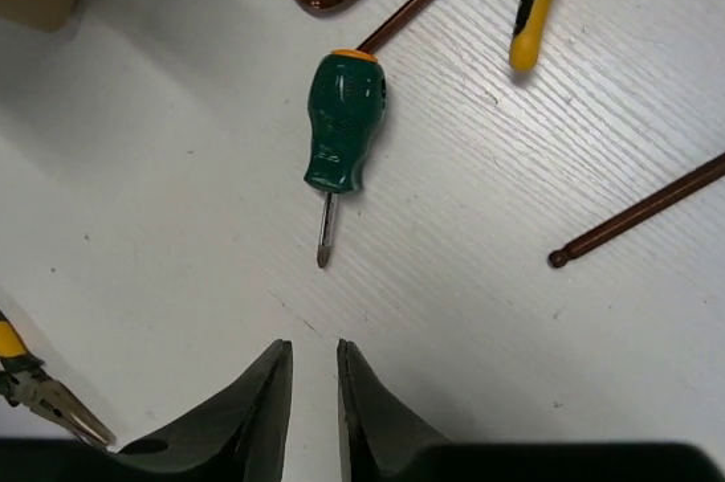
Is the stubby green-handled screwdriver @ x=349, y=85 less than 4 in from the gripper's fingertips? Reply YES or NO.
NO
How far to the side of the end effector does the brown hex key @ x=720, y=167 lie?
Right: 0.156 m
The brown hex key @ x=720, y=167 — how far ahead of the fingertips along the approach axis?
Approx. 0.085 m
